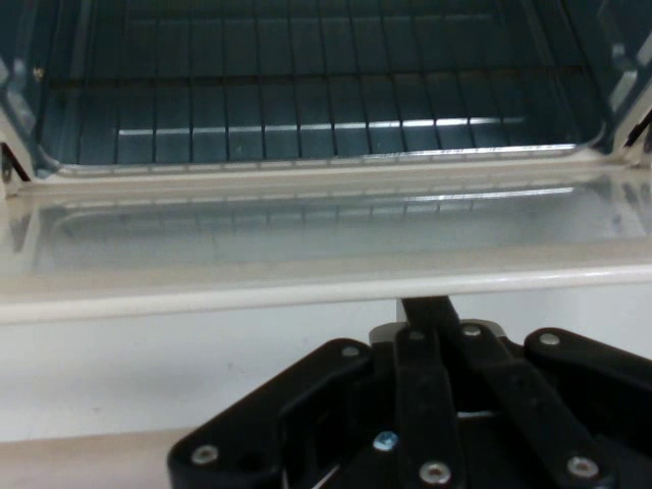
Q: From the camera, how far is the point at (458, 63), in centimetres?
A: 48.1 cm
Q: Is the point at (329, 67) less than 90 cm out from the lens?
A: Yes
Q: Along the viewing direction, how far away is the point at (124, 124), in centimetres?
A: 43.1 cm
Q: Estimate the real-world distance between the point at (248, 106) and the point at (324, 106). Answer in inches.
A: 2.2 in
